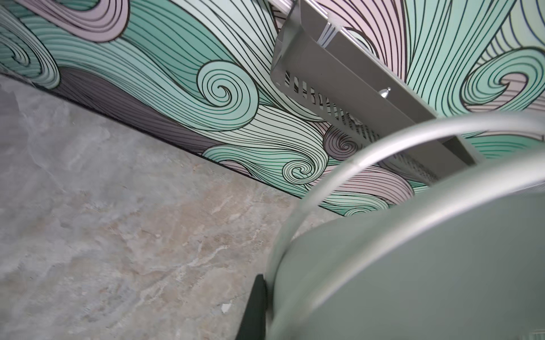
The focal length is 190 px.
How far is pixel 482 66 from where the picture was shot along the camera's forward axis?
0.329 m

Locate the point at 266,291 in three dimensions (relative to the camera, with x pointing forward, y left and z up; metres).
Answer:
(0.081, 0.001, -0.046)

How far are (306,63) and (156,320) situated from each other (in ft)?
1.409

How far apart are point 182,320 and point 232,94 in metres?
0.422

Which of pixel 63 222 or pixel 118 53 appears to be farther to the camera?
pixel 118 53

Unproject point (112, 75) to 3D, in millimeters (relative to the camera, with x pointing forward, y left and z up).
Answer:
(400, 327, 195)

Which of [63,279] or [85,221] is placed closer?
[63,279]

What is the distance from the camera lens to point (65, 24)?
0.338m

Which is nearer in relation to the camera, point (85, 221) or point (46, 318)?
point (46, 318)

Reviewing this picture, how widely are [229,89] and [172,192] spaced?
0.829 ft

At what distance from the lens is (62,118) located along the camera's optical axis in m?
0.400

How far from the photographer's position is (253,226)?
50.4 centimetres

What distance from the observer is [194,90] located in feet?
1.367

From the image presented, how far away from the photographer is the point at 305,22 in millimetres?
273

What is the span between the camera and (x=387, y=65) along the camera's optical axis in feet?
1.125

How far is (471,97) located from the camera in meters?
0.369

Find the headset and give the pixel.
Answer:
(413, 265)

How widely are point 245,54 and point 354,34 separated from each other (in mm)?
188
